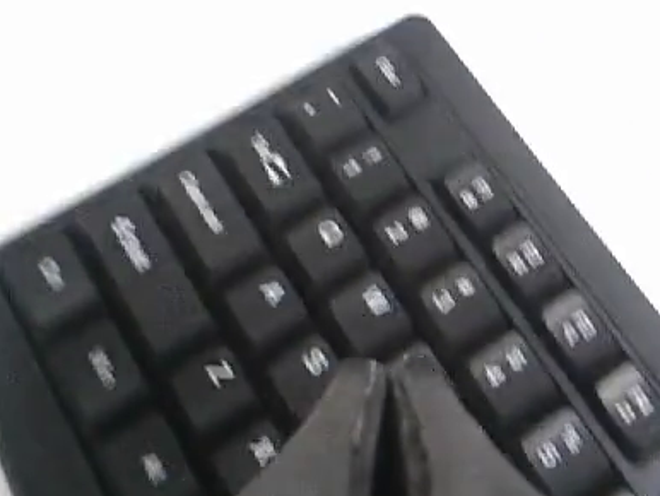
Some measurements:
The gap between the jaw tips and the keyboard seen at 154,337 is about 85 millimetres.
